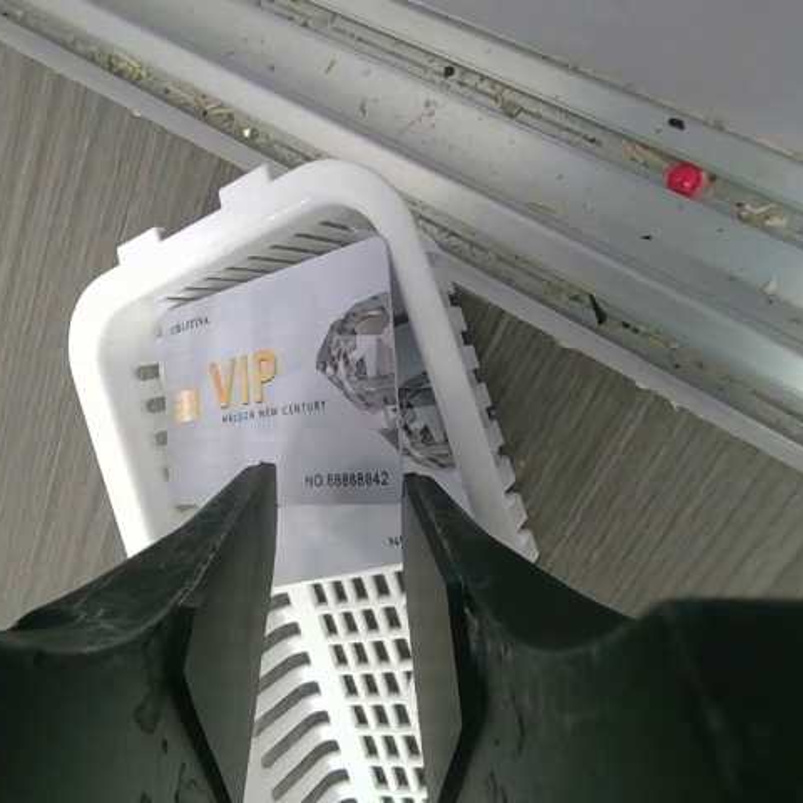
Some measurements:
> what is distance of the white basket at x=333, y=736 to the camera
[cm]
~22.2 centimeters.
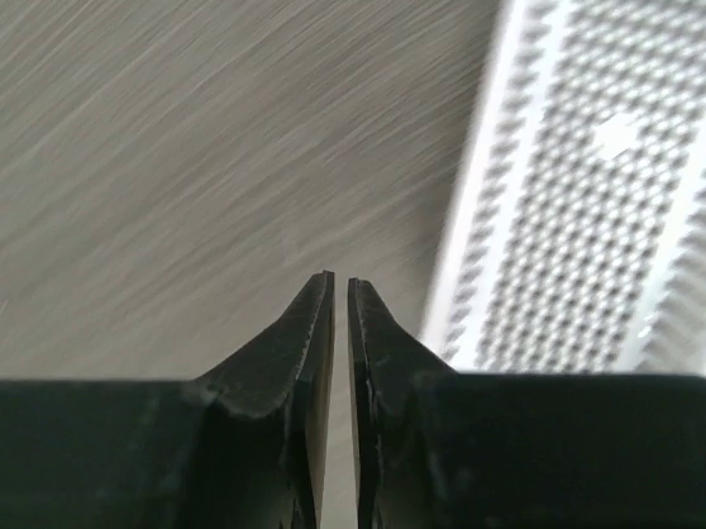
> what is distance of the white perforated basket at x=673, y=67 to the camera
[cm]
~21.3 centimeters.
